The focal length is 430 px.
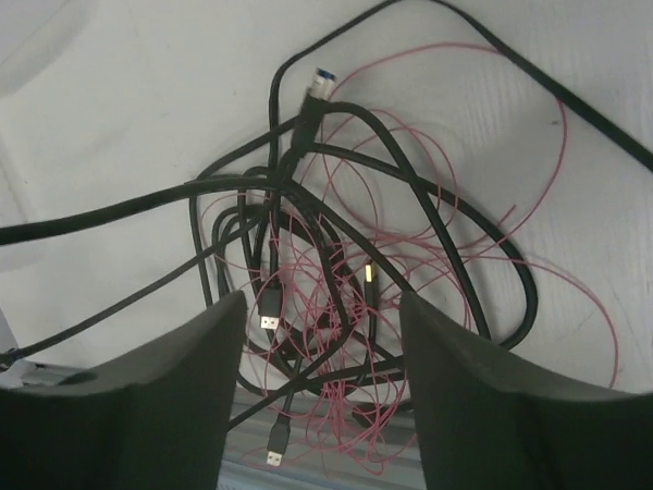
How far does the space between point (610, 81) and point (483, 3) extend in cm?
7.4

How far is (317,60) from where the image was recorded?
0.913ft

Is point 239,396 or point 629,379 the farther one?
point 239,396

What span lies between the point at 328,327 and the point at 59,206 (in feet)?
1.270

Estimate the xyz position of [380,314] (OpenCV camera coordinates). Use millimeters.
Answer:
(39, 49, 302)

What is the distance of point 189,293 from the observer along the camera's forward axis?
42.4 centimetres

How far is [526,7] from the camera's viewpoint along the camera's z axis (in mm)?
211

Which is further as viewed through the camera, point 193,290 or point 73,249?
point 73,249

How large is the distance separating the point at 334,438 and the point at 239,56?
1.077ft

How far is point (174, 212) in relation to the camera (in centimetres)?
39.8

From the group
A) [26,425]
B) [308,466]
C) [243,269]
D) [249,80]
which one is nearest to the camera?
[26,425]

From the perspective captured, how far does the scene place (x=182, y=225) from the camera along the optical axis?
0.398m

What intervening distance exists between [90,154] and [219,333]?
0.412 metres

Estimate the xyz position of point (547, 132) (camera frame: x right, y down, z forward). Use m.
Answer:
(0.118, -0.060, 0.222)

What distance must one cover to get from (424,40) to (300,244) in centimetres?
16.4

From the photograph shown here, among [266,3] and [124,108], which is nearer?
[266,3]

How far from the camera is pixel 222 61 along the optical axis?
31.8cm

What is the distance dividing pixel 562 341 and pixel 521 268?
53 millimetres

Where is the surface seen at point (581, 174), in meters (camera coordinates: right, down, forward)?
(0.135, -0.037, 0.220)

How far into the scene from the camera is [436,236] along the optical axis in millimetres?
269

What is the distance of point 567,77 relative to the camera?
211 mm

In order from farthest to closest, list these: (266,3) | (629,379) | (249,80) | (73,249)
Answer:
(73,249) → (249,80) → (266,3) → (629,379)

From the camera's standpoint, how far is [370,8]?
25.1cm
